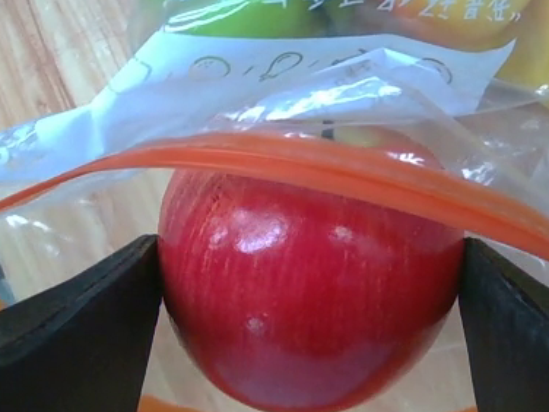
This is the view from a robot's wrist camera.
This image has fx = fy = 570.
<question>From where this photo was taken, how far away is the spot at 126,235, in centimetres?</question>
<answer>28.1</answer>
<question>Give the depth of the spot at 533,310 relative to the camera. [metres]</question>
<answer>0.093</answer>
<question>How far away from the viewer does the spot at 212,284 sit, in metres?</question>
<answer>0.119</answer>
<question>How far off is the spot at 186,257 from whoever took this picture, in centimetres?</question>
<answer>12.4</answer>
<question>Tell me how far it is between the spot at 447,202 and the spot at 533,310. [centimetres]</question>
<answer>3.0</answer>
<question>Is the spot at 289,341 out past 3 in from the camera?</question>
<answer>yes</answer>
